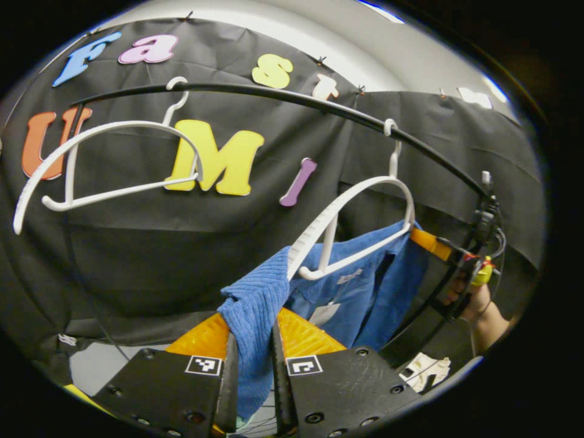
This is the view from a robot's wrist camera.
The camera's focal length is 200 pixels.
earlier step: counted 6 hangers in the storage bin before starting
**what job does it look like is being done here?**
hanging clothes

**In this photo, does the point at (215, 185) lie less than 10 in from the point the shot was taken from? Reply YES or NO.**
NO

**Tell me the distance between the camera and the black rail at (291, 95). No need to be exact. Reply in plain English.**
7 in or so.

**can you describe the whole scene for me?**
a fisheye view shows a gripper holding a piece of blue clothing that's partly on a white hanger, with another white hanger empty on a curved-looking dark rail. behind it is a black cloth backdrop with colorful letters stuck on it. on the right, a person's hand is holding another device with an orange finger near the clothing.

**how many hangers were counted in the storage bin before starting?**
6 hangers

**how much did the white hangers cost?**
can't tell from the photo

**Need depth of the point at (382, 161) from the camera. No need to be exact. Reply in plain English.**
About 34 in.

